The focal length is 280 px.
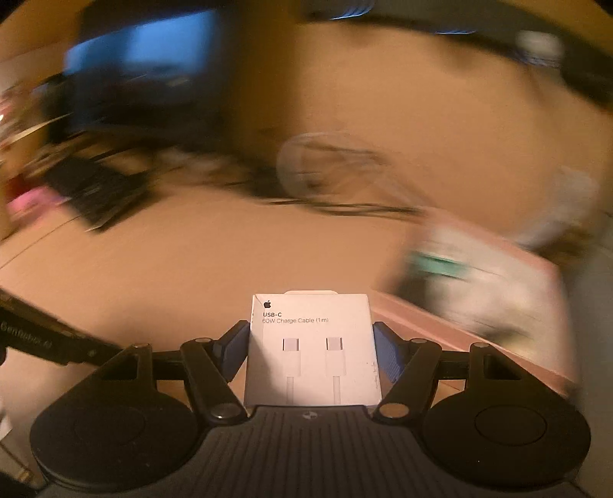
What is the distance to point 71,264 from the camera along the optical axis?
270 millimetres

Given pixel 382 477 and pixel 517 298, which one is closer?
pixel 382 477

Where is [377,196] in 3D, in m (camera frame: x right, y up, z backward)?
(0.106, 0.098, -0.448)

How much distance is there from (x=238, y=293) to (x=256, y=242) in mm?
89

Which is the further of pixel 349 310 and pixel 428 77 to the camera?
pixel 428 77

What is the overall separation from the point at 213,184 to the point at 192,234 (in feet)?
0.508

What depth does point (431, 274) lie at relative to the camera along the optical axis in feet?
0.988

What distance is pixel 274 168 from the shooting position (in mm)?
452

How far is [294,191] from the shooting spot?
447 millimetres

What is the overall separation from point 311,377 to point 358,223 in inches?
12.60

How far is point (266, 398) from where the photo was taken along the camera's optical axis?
0.102 meters

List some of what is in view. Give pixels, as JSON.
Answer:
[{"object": "white cable box", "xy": [311, 349]}]

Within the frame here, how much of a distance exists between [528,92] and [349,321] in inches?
15.29

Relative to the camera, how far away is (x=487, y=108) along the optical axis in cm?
29.7

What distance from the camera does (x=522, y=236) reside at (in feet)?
1.068

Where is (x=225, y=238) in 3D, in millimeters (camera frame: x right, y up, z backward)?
(-107, 25, -347)

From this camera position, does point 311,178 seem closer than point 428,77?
No

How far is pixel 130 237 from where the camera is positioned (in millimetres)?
326
